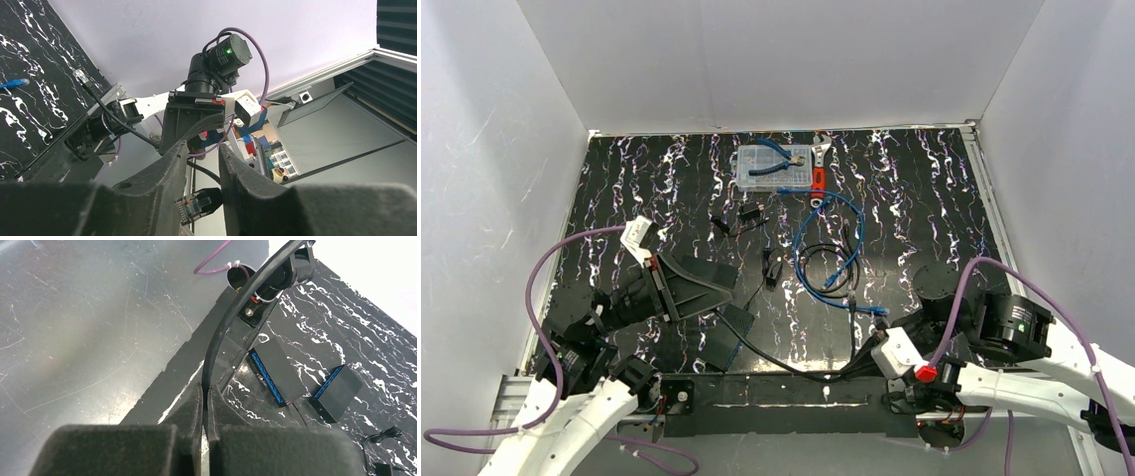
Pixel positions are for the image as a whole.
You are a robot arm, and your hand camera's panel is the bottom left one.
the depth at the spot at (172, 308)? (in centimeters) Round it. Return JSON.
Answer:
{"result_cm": 46}
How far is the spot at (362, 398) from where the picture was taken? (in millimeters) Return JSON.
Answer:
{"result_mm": 534}
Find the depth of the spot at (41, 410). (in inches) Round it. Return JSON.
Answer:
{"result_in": 13}
